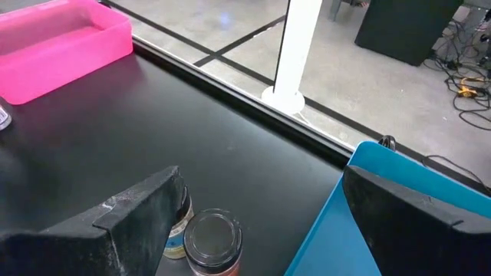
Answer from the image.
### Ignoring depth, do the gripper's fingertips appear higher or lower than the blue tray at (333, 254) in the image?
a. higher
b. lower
a

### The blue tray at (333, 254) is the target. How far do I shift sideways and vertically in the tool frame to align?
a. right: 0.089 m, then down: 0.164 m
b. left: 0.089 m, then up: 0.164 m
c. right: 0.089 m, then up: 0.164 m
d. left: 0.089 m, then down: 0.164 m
a

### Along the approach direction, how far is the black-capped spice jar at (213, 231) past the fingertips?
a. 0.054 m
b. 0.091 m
a

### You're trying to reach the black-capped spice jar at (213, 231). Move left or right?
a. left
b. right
a

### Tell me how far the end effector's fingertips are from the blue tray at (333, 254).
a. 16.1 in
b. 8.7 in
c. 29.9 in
b

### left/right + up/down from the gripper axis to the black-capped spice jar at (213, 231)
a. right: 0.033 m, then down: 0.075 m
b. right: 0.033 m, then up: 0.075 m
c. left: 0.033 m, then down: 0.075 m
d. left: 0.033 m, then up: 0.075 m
c

